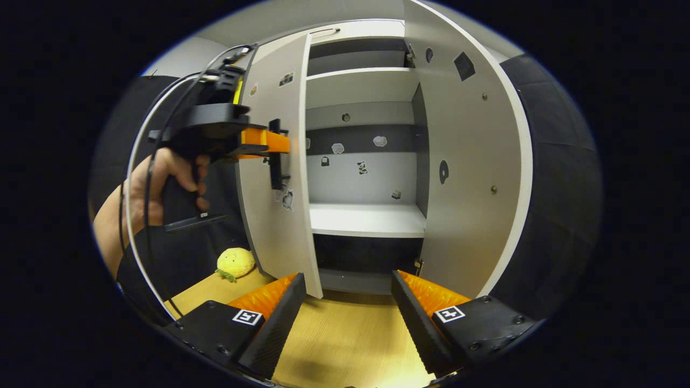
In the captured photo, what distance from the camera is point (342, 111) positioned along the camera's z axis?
0.558 meters

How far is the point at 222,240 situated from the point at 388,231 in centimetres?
87.6

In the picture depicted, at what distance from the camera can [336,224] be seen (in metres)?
0.415

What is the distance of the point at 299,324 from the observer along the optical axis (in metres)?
0.351

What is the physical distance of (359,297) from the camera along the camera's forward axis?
1.555ft

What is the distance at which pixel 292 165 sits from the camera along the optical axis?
0.235 meters

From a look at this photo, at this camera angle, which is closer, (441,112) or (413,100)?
(441,112)

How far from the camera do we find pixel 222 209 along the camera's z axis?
0.717 metres

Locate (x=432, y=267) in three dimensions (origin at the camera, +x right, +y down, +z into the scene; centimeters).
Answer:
(15.5, 14.1, 26.2)

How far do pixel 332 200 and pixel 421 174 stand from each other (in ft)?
1.095

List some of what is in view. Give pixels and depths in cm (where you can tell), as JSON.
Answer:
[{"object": "cable", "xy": [130, 166]}, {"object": "yellow plush toy", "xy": [235, 262], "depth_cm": 48.4}]

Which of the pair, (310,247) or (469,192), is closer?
(469,192)

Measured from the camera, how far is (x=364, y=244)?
2.098ft

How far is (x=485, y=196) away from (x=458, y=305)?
11.1 cm

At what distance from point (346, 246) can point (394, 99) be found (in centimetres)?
64.1

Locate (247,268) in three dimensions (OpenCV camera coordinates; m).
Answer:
(-0.364, 0.292, 0.513)

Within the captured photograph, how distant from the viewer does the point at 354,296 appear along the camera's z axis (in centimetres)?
48.0

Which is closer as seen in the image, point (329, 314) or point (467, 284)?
point (467, 284)
